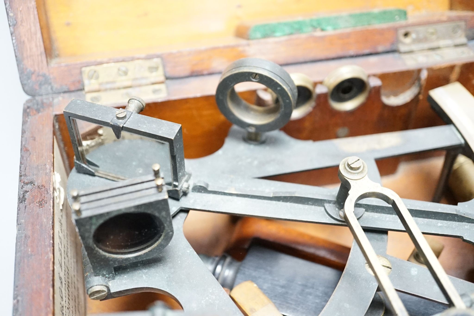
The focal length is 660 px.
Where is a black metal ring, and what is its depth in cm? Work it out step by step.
Pixel: (253, 111)
Endpoints: (219, 82), (293, 107)
Apparent size = sqrt((293 - 219)^2 + (107 - 82)^2) = 78 px
True size ≈ 3.7 cm
Depth = focal length * true size / apparent size = 660 * 3.7 / 78 = 31.3 cm
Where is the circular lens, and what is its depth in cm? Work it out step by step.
Pixel: (128, 232)
Endpoints: (93, 239), (162, 226)
Apparent size = sqrt((162 - 93)^2 + (239 - 226)^2) = 70 px
True size ≈ 2.9 cm
Depth = focal length * true size / apparent size = 660 * 2.9 / 70 = 27.3 cm
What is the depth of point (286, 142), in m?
0.339
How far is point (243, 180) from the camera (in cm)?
31.2
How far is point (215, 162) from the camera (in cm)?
32.5
